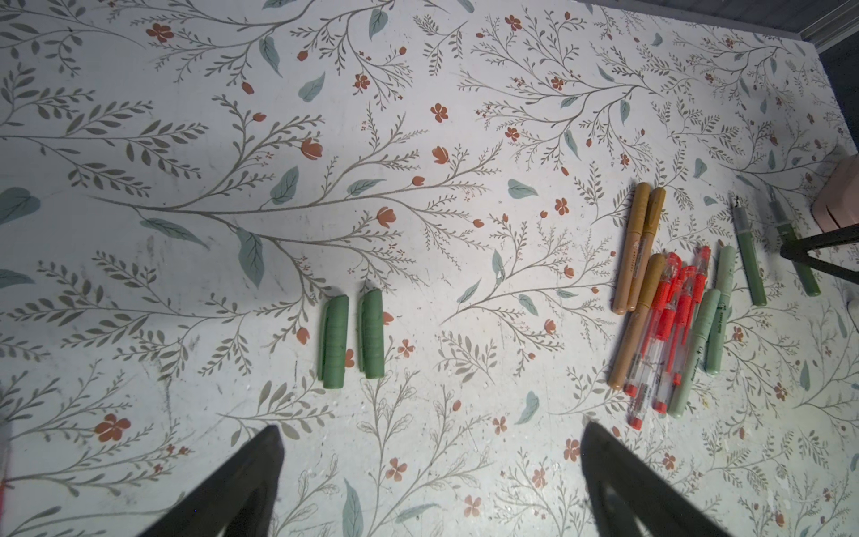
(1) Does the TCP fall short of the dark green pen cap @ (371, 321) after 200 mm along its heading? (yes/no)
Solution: no
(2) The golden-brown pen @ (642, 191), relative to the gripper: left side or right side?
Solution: right
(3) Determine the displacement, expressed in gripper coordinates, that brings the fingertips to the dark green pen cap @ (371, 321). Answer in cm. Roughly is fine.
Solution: left: 4; down: 4; forward: 11
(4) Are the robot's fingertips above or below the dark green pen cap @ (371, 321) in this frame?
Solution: below
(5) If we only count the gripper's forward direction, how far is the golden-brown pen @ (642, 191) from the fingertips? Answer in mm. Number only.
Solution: 246
